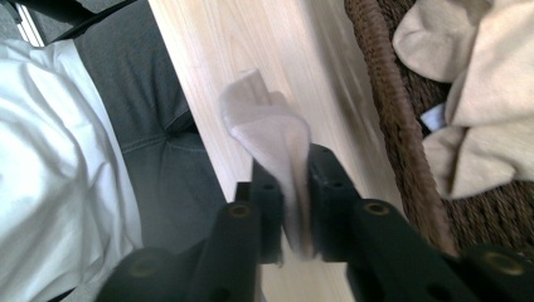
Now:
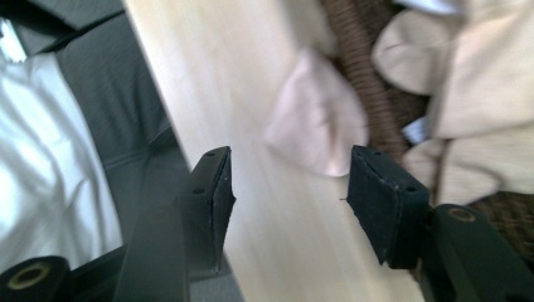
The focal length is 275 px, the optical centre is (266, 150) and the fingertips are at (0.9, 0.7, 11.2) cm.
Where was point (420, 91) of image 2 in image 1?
[439, 78]
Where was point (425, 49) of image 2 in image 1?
[445, 35]
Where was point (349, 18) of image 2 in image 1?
[369, 5]
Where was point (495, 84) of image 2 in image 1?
[518, 72]
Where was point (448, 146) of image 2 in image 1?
[466, 134]
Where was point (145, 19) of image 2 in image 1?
[164, 5]
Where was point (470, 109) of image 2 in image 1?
[490, 97]
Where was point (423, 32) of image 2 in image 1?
[445, 16]
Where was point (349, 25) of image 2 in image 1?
[369, 13]
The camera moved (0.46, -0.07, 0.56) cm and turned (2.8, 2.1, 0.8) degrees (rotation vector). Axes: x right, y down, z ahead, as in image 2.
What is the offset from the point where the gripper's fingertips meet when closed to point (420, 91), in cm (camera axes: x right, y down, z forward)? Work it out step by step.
Match in image 1: (439, 78)
Lens distortion: small
With the camera's turn undone = (439, 78) rotated by (-2.8, -2.1, -0.8) degrees = (422, 91)
Parallax in x = 422 - 420 = 2 px, too small to triangulate
Estimated depth: about 21.9 cm
Right of the camera = (x - centre x) * depth / focal length = (420 - 266) * 21.9 / 275 = 12.3 cm
Down from the camera = (y - centre y) * depth / focal length = (91 - 150) * 21.9 / 275 = -4.7 cm
Offset = (right, down, depth) - fingertips = (12.3, -4.7, 21.9) - (0.9, 0.7, 11.2) = (11.4, -5.4, 10.7) cm
Is that point where the fingertips would close? no
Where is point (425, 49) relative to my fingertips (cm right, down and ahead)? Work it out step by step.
Match in image 1: (445, 35)
Lens distortion: small
With the camera's turn undone = (445, 35) rotated by (-2.8, -2.1, -0.8) degrees = (426, 51)
Parallax in y = 51 - 49 = 2 px, too small to triangulate
Estimated depth: about 21.2 cm
Right of the camera: about 12.4 cm
Down from the camera: about -7.9 cm
Offset = (right, down, depth) - fingertips = (12.4, -7.9, 21.2) - (0.9, 0.7, 11.2) = (11.5, -8.6, 10.0) cm
Is that point where the fingertips would close? no
